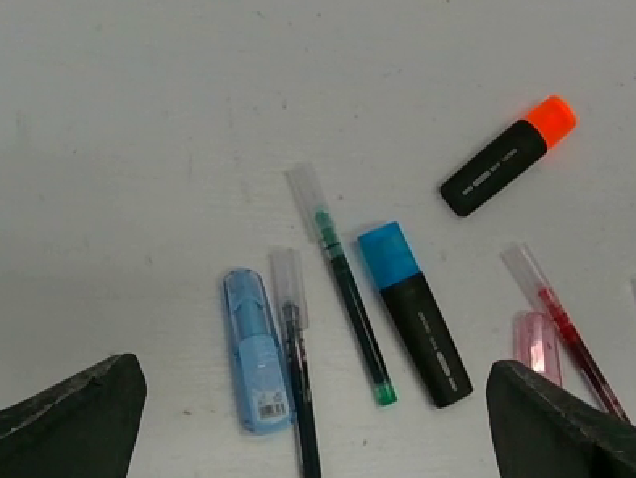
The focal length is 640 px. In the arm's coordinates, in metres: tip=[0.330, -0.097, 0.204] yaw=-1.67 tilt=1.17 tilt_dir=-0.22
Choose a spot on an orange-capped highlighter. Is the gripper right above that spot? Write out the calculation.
Orange-capped highlighter: pixel (520, 146)
Spot straight below the gripper: (221, 427)
Error right in the image ≈ 0.168 m
Error up in the image ≈ 0.171 m
Image right, in the arm's axes = (cos(yaw), sin(yaw)) = (cos(-1.67), sin(-1.67)) = (-0.099, -0.995)
Image up, in the arm's axes = (-sin(yaw), cos(yaw)) = (0.995, -0.099)
Move = error right * image right + error up * image up = 0.168 * (-0.099, -0.995) + 0.171 * (0.995, -0.099) = (0.154, -0.184) m
Goal = tip + move = (0.330, -0.097) + (0.154, -0.184) = (0.484, -0.281) m
Length of the move = sqrt(0.154^2 + (-0.184)^2) = 0.240 m
Lined up (within 0.02 m)? 0.240 >= 0.02, so no
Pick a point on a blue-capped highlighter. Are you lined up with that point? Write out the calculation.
Blue-capped highlighter: pixel (259, 375)
Spot straight below the gripper: (221, 427)
Error right in the image ≈ 0.016 m
Error up in the image ≈ 0.026 m
Image right, in the arm's axes = (cos(yaw), sin(yaw)) = (cos(-1.67), sin(-1.67)) = (-0.099, -0.995)
Image up, in the arm's axes = (-sin(yaw), cos(yaw)) = (0.995, -0.099)
Move = error right * image right + error up * image up = 0.016 * (-0.099, -0.995) + 0.026 * (0.995, -0.099) = (0.024, -0.018) m
Goal = tip + move = (0.330, -0.097) + (0.024, -0.018) = (0.354, -0.115) m
Length of the move = sqrt(0.024^2 + (-0.018)^2) = 0.030 m
Lined up (within 0.02 m)? 0.030 >= 0.02, so no
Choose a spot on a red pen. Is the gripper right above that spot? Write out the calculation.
Red pen: pixel (520, 262)
Spot straight below the gripper: (221, 427)
Error right in the image ≈ 0.174 m
Error up in the image ≈ 0.104 m
Image right, in the arm's axes = (cos(yaw), sin(yaw)) = (cos(-1.67), sin(-1.67)) = (-0.099, -0.995)
Image up, in the arm's axes = (-sin(yaw), cos(yaw)) = (0.995, -0.099)
Move = error right * image right + error up * image up = 0.174 * (-0.099, -0.995) + 0.104 * (0.995, -0.099) = (0.086, -0.183) m
Goal = tip + move = (0.330, -0.097) + (0.086, -0.183) = (0.416, -0.280) m
Length of the move = sqrt(0.086^2 + (-0.183)^2) = 0.202 m
Lined up (within 0.02 m)? 0.202 >= 0.02, so no
